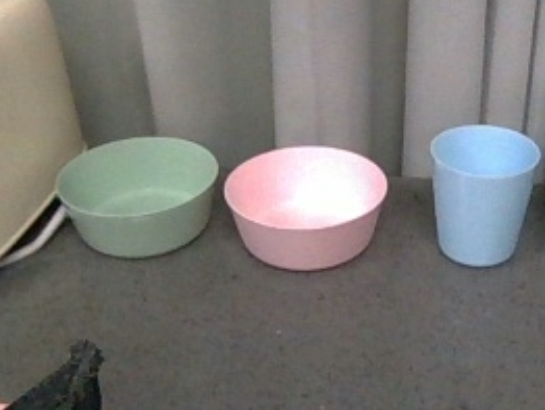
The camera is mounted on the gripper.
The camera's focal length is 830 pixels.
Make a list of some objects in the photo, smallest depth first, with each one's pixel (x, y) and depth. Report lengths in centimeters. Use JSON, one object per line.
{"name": "light blue cup", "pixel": [475, 163], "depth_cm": 61.7}
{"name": "pink bowl", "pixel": [304, 207], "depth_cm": 64.3}
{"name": "green bowl", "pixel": [136, 196], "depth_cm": 65.8}

